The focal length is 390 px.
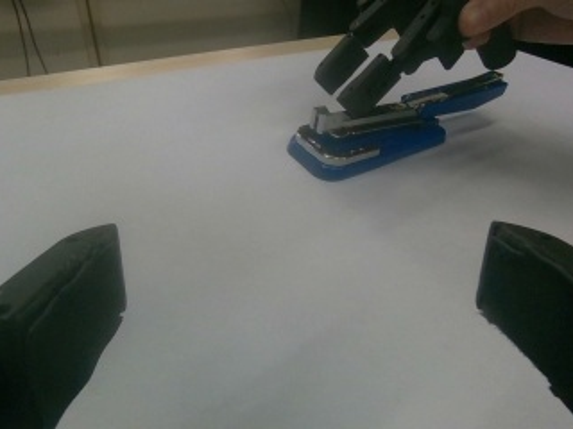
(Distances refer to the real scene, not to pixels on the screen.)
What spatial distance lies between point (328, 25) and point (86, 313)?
5.055 ft

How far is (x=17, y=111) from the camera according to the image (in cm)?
31.0

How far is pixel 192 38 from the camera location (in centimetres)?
152.9

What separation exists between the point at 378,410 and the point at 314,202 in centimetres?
13.3

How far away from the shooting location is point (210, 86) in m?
0.383

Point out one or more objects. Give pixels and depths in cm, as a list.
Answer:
- stapler [384, 134]: 30.4 cm

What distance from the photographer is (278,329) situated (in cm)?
18.3

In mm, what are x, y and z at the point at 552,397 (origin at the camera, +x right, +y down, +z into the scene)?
(114, 79, 174)

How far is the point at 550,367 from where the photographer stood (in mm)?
75

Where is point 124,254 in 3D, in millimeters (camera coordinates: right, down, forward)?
(-88, 22, 206)

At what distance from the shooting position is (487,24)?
0.798 feet

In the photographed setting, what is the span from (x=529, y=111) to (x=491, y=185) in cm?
16.5

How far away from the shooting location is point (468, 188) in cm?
29.0

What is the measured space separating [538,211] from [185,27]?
1526mm

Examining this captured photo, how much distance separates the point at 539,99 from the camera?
1.421 ft

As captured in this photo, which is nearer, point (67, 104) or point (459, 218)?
point (459, 218)

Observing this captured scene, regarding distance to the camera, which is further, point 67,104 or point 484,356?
point 67,104

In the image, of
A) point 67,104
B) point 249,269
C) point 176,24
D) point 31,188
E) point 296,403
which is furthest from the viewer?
point 176,24
